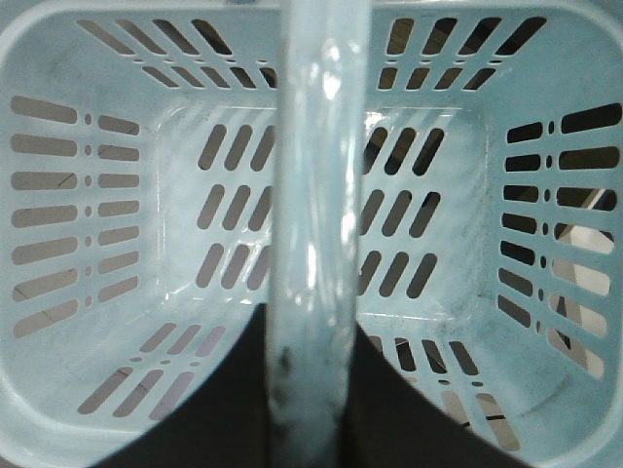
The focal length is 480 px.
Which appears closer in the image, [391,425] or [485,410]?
[391,425]

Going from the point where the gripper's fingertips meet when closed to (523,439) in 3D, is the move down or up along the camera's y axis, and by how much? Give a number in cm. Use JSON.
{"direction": "down", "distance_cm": 6.5}

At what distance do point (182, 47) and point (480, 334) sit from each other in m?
0.236

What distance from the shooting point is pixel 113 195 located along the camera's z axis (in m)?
0.299

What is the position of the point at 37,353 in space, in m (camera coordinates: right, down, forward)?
(-0.131, 0.070, 0.242)

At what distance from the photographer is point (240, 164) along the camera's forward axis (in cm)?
31.6

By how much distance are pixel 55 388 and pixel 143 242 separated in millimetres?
111

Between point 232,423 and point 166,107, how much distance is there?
291mm

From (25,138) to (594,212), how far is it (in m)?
0.259

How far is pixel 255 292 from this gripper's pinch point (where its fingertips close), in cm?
21.8

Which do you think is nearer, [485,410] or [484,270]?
[485,410]

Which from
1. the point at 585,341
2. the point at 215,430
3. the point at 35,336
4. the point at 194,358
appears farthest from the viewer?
the point at 194,358

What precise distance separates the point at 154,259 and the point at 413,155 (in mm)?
189

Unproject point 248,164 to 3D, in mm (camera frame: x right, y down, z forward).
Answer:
(-34, -32, 316)

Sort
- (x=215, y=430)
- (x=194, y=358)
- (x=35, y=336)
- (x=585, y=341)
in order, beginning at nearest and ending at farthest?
(x=215, y=430) → (x=585, y=341) → (x=35, y=336) → (x=194, y=358)

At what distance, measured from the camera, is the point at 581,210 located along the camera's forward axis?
210 millimetres

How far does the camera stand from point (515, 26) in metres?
0.203

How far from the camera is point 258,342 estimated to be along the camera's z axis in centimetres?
7.1

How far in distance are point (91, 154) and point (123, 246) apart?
6.4 cm

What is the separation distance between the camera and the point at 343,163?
0.084 metres

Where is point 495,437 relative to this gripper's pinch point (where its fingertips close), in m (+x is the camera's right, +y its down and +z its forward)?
(0.085, 0.067, 0.091)

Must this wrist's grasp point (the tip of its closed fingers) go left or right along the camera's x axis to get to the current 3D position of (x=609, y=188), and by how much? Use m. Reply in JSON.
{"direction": "right", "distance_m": 0.123}

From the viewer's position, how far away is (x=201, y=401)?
68mm

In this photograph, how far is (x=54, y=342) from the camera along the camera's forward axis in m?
0.253

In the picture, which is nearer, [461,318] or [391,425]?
[391,425]

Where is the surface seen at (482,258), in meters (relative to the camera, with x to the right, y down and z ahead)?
(0.114, 0.028, 0.303)

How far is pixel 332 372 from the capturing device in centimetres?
8.2
